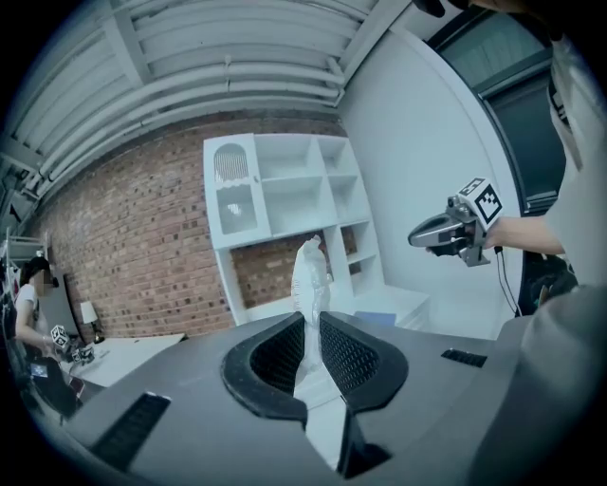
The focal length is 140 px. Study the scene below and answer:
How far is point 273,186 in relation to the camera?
85.4 centimetres

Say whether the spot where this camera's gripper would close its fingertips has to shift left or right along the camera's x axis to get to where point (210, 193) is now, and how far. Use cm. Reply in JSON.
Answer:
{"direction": "left", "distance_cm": 50.8}

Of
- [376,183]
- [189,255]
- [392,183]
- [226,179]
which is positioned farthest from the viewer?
[376,183]

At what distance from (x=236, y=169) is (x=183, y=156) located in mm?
685

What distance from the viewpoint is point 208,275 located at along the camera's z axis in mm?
891

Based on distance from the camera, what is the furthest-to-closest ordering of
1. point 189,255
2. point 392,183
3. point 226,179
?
point 392,183, point 189,255, point 226,179

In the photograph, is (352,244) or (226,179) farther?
(352,244)

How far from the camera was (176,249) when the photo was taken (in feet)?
2.693

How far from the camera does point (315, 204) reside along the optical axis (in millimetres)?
1068

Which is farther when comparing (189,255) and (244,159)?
(189,255)

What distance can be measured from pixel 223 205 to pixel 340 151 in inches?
38.52

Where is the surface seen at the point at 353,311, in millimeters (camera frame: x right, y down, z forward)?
(264, 395, 750)

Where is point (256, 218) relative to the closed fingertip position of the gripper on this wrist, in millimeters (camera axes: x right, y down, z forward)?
(-267, -176, 601)

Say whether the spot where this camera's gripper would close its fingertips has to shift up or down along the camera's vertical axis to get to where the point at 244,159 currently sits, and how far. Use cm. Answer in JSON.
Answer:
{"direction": "up", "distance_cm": 52.2}

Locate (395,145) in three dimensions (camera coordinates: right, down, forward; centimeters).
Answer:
(70.3, -77.3, 91.0)

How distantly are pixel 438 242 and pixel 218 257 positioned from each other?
82.2cm

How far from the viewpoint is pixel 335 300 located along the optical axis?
37.46 inches

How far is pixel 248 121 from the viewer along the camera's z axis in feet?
3.308

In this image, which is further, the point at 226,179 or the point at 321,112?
the point at 321,112

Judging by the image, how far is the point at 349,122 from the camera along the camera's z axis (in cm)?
125.0

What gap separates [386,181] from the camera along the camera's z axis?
42.66 inches

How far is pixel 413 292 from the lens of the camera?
2.410 feet

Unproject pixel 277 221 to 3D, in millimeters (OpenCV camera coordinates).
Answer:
(-207, -148, 994)

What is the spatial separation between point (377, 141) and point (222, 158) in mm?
1234

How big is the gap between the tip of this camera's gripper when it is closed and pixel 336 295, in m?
1.005

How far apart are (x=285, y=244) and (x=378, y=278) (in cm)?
74.8

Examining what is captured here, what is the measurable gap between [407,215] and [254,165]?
1128 mm
